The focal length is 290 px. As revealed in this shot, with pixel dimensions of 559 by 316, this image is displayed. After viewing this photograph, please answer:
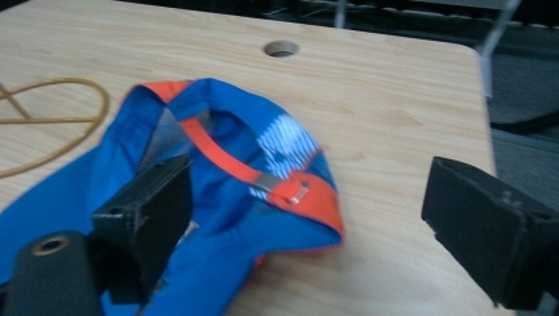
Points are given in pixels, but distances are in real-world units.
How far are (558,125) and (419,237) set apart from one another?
121.4 cm

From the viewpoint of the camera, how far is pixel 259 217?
7.47 inches

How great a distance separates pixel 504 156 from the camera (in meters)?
1.03

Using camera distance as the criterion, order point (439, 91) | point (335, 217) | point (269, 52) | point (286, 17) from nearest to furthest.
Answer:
1. point (335, 217)
2. point (439, 91)
3. point (269, 52)
4. point (286, 17)

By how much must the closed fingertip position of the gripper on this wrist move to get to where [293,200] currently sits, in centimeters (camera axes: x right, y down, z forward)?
(0.1, 2.3, 8.2)

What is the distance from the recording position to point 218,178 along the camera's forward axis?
23.3 centimetres

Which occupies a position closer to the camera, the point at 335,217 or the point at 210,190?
the point at 335,217

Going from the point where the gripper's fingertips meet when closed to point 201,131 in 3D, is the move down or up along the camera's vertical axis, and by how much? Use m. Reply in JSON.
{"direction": "up", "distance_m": 0.030}

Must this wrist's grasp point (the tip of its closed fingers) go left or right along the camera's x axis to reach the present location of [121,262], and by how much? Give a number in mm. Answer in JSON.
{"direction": "left", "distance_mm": 44}

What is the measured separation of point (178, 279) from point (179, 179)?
0.13m

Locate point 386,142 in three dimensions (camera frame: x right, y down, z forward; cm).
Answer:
(10.3, -1.4, 27.2)

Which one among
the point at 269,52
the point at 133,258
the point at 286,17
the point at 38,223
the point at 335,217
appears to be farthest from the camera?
the point at 286,17

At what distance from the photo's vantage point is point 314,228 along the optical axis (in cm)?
18.1

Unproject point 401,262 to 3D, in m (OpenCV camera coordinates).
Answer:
(0.084, 0.072, 0.196)

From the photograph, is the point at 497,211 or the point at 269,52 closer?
the point at 497,211

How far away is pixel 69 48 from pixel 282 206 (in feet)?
1.45

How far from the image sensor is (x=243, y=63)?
37.8 centimetres

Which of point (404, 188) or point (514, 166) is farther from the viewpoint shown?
point (514, 166)

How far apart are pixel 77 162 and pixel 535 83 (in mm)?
1772

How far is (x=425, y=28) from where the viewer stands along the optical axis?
1.73 m

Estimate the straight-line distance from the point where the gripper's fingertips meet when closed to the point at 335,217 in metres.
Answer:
0.08

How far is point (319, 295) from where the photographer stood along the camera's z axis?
0.601ft

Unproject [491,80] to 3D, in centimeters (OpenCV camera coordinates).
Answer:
(100.7, -36.5, 134.9)

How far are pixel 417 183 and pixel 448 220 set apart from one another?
0.17 metres

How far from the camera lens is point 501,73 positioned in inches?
54.78

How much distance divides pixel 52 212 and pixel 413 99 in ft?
1.16

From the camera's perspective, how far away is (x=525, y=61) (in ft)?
4.77
